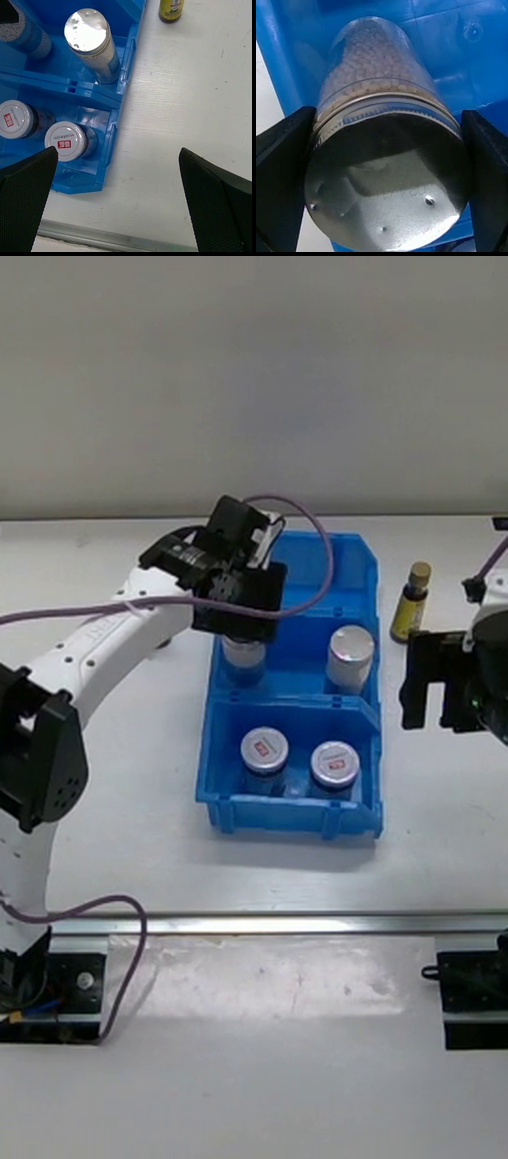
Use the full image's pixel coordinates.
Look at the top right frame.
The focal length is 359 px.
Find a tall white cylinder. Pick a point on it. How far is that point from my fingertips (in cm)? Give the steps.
Where the fingertips would meet: at (389, 117), depth: about 14.9 cm
Tall white cylinder: at (383, 201), depth: about 11.0 cm
Forward = object depth - fingertip depth = 11.0 - 14.9 = -3.9 cm
Right of the fingertips: about -0.1 cm
Down from the fingertips: about 2.2 cm
Total distance = sqrt(forward^2 + right^2 + down^2) = sqrt((-3.9)^2 + (-0.1)^2 + 2.2^2) = 4.5 cm
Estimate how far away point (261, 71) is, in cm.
27.2
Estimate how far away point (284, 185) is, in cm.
10.7
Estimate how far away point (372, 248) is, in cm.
11.6
